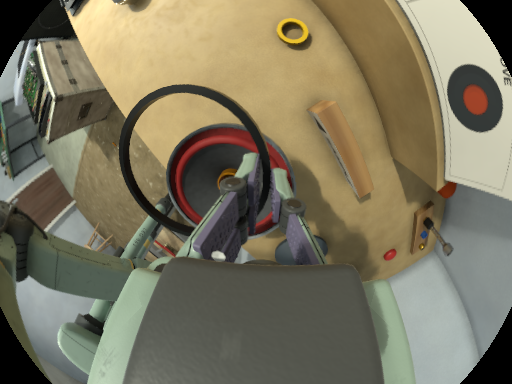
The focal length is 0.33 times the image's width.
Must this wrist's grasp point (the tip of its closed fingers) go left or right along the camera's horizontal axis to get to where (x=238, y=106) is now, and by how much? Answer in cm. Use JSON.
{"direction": "left", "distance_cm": 2.0}

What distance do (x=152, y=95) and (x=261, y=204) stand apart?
13.9 centimetres

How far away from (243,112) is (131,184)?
150 mm

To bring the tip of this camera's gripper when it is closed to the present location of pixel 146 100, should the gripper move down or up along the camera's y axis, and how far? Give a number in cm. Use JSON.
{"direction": "up", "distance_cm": 7.4}

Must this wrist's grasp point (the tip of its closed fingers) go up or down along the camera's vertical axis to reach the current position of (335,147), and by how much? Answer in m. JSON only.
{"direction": "up", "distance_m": 0.055}

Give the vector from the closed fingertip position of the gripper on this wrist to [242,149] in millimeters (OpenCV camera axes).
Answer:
(-22, -44, 55)

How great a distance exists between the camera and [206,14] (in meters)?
0.147

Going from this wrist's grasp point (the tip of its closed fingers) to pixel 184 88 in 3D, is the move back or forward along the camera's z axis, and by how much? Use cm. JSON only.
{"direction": "back", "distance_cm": 2.9}

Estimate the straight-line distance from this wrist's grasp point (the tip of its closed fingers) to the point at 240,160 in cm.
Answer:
8.9

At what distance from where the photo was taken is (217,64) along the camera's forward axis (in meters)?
0.197

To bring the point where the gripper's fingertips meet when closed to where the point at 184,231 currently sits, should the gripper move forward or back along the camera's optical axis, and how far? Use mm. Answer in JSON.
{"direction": "forward", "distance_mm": 54}

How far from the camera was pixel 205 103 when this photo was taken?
0.756 feet

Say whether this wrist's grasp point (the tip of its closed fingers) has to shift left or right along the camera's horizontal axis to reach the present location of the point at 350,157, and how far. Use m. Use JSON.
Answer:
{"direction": "right", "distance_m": 0.120}

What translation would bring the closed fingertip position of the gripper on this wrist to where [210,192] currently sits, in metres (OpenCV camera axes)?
(-0.074, 0.004, 0.110)

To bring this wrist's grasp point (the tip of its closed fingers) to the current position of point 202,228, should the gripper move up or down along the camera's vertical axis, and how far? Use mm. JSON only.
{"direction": "down", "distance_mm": 18}

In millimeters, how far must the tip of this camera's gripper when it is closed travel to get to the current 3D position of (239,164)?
97

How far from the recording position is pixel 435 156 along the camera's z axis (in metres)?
0.117

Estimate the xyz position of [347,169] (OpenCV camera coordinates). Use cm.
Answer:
(12.7, -3.1, 21.0)

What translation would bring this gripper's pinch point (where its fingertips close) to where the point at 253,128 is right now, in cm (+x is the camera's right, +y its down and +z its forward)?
(-0.9, -4.3, -1.3)

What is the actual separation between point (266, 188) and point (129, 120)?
0.145m
